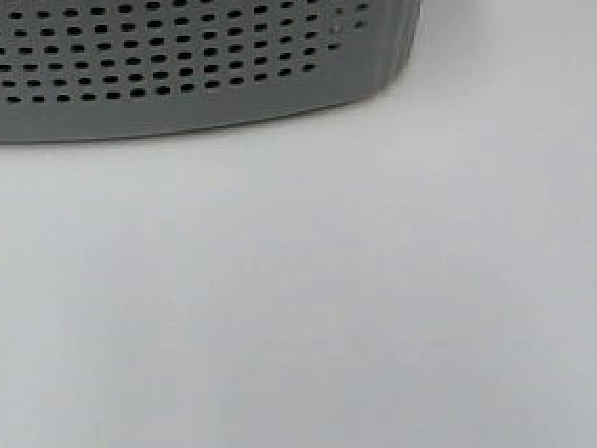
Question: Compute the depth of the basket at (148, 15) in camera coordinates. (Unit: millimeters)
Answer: 379 millimeters

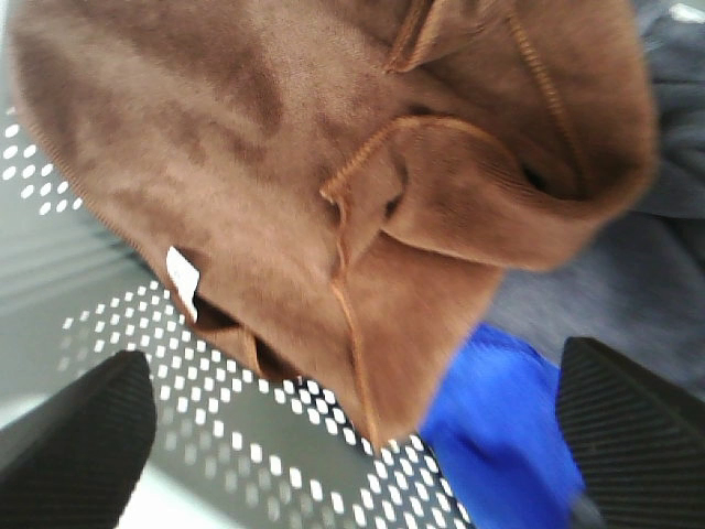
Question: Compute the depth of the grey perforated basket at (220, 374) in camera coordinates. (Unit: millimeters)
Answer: 275 millimeters

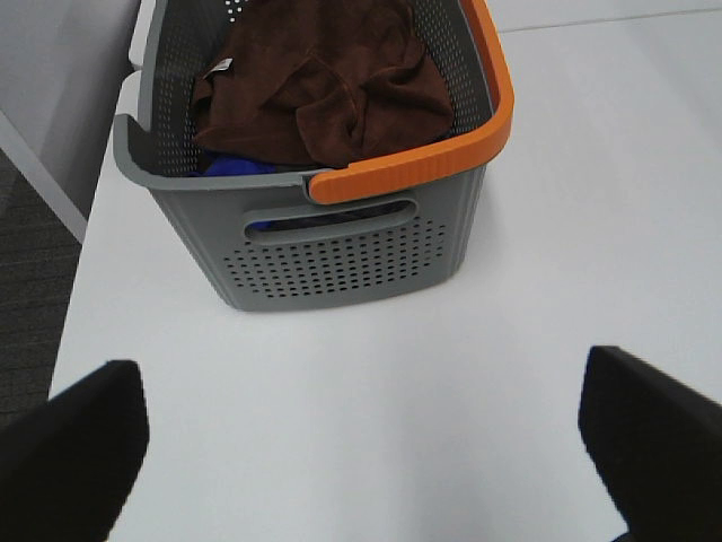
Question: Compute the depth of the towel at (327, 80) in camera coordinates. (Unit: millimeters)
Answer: 507 millimeters

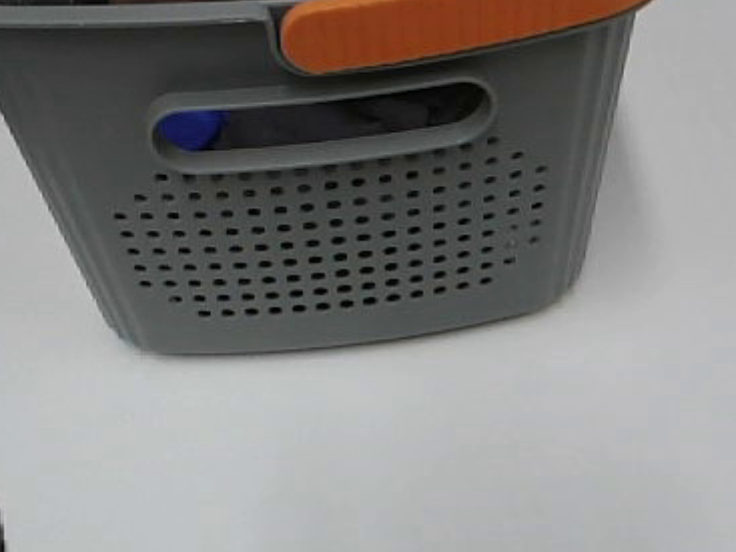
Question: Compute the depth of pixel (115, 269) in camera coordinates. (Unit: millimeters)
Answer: 408 millimeters

